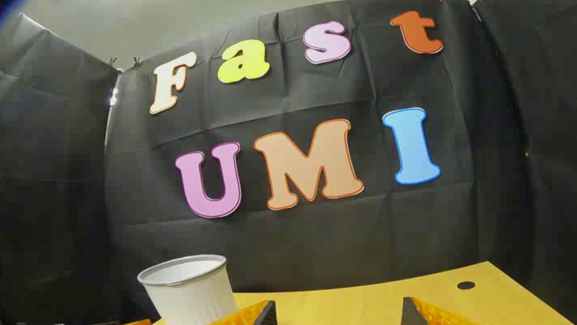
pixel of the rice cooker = not visible
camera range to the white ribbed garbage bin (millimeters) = 387
